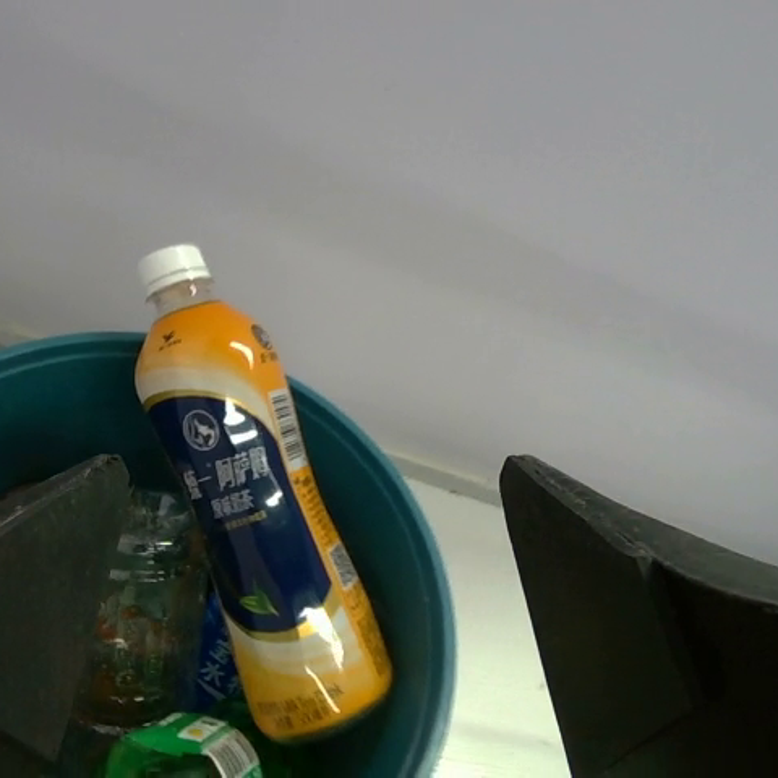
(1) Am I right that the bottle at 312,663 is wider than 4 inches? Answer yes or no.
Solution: no
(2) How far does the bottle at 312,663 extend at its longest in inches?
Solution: 8.4 inches
